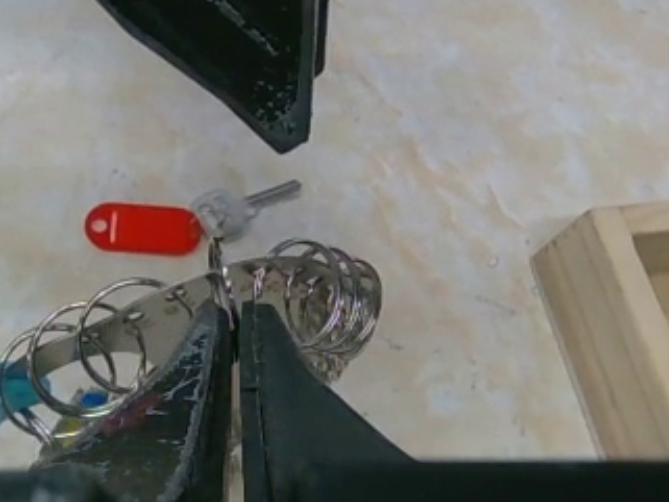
Q: Hey, which is nearer the camera, the spot at column 655, row 103 or the spot at column 401, row 319?
A: spot at column 401, row 319
Q: Compute the norm of the vector from the spot at column 655, row 103 to the spot at column 482, row 413. Give it in millimeters. No need to be exact.
A: 222
Q: I want to know how far the spot at column 413, row 367 is from the camera. Give it in millimeters. No need to be exact.
A: 349
